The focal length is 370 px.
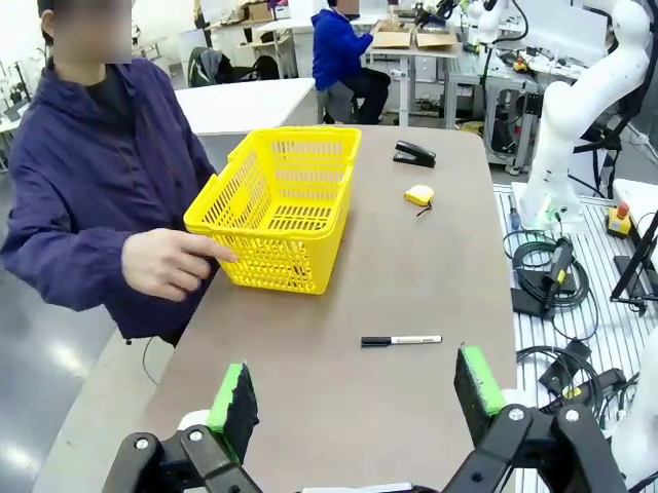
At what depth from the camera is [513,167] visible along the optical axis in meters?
2.521

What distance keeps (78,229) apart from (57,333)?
6.263 ft

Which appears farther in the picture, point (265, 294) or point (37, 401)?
point (37, 401)

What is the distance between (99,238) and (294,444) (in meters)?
0.400

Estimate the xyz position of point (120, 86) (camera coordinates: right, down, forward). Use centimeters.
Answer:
(-37.5, -31.0, 53.0)

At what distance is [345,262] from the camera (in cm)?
75.1

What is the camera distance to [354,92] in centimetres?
259.1

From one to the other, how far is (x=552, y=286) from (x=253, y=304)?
0.683 m

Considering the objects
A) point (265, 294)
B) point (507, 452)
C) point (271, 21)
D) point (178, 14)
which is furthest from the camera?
point (178, 14)

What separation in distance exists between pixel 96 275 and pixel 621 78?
1.076 m

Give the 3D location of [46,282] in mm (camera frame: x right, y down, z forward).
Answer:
(-398, 29, 408)

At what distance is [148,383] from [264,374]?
129.1cm

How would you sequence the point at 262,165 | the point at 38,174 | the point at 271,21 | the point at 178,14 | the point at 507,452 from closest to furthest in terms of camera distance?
the point at 507,452, the point at 38,174, the point at 262,165, the point at 271,21, the point at 178,14

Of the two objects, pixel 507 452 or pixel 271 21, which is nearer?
pixel 507 452

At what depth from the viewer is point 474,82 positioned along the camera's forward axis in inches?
78.32

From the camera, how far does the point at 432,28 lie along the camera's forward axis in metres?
2.476

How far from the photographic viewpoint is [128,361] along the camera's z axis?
1649 millimetres

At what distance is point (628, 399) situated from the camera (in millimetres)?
568

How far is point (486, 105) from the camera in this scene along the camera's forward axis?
7.089 feet

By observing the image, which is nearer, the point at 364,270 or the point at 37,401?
the point at 364,270

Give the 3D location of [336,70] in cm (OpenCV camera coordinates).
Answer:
(2.3, -135.3, 237.9)

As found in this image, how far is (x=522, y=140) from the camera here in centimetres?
242.0

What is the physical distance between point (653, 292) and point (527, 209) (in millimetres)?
468
